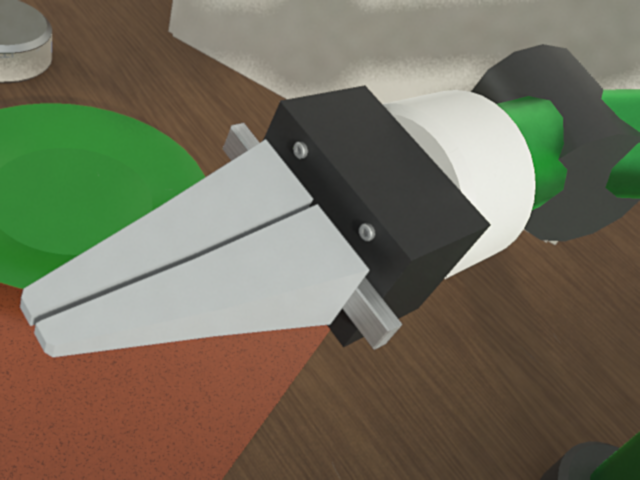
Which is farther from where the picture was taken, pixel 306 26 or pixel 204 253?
pixel 306 26

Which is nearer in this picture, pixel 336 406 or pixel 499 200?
pixel 499 200

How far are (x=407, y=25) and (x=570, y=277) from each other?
0.834 feet

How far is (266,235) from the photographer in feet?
0.619

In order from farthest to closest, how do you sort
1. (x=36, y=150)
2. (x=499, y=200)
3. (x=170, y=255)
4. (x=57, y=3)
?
(x=57, y=3) → (x=36, y=150) → (x=499, y=200) → (x=170, y=255)

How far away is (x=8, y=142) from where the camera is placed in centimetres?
48.6

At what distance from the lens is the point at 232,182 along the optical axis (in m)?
0.196

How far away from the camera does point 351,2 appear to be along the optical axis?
570mm

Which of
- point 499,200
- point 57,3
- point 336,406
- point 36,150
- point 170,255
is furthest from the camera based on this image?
point 57,3

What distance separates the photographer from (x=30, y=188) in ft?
1.533

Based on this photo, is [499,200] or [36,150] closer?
[499,200]

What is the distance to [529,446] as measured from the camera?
1.443 ft

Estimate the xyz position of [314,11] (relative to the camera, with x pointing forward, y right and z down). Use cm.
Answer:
(58.9, -0.5, -19.9)

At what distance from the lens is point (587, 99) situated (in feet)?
0.916

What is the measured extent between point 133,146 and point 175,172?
0.041m

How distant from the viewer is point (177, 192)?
1.631 feet

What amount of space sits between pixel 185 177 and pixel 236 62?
0.635 ft

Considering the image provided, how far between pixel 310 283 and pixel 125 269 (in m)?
0.048

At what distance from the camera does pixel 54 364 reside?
0.383m

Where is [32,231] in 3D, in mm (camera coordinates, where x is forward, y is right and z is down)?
(441, -188, -6)

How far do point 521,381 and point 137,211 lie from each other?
0.298m

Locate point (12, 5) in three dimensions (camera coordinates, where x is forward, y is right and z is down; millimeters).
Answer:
(565, -257, -196)

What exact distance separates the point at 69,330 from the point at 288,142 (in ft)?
0.292
